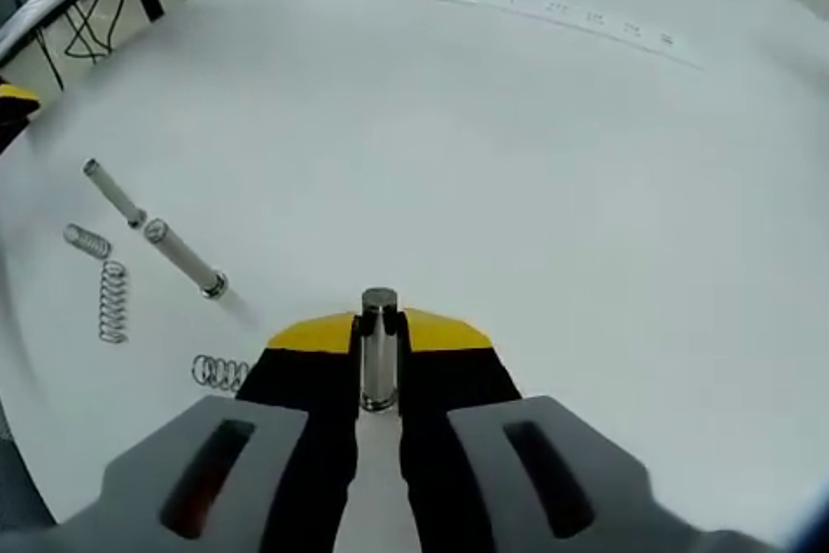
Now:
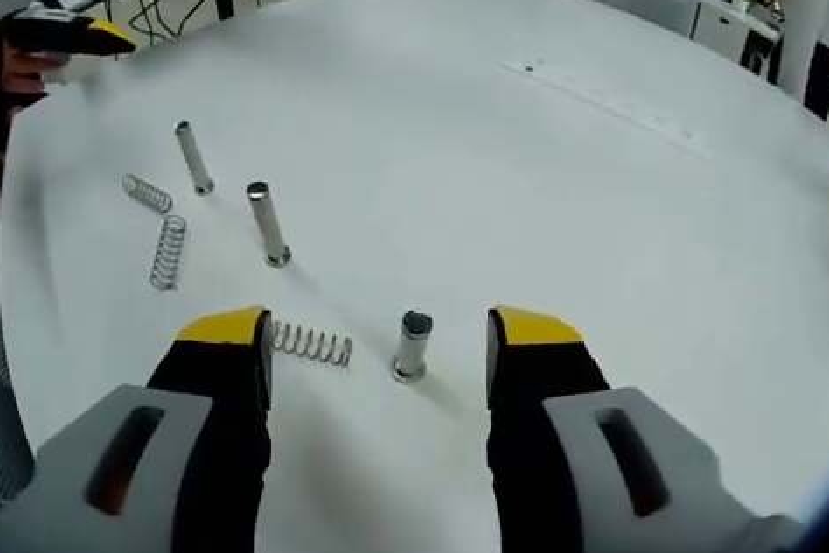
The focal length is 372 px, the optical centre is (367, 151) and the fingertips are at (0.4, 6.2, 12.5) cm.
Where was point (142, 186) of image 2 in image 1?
[83, 234]
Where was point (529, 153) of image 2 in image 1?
[486, 96]
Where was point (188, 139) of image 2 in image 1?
[104, 178]
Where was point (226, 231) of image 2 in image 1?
[164, 266]
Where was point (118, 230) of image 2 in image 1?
[68, 284]
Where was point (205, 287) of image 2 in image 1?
[151, 333]
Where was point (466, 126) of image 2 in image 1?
[408, 80]
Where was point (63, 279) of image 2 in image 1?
[34, 344]
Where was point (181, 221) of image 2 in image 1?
[117, 266]
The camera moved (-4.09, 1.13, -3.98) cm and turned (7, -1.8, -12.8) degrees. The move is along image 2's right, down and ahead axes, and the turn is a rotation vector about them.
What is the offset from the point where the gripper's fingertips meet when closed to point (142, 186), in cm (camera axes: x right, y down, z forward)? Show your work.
Match in image 1: (83, 234)
Lens distortion: too large to triangulate
Estimated depth: about 25.2 cm
Right of the camera: about -17.6 cm
Down from the camera: about 2.7 cm
From the fingertips = (right, down, depth) - fingertips = (-17.6, 2.7, 25.2) - (0.4, 6.2, 12.5) = (-18.0, -3.5, 12.7) cm
Between the fingers? no
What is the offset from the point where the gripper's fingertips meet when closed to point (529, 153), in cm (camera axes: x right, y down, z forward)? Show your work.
Match in image 1: (486, 96)
Lens distortion: too large to triangulate
Estimated depth: about 29.2 cm
Right of the camera: about 13.6 cm
Down from the camera: about 0.1 cm
From the fingertips = (right, down, depth) - fingertips = (13.6, 0.1, 29.2) - (0.4, 6.2, 12.5) = (13.2, -6.1, 16.7) cm
Between the fingers? no
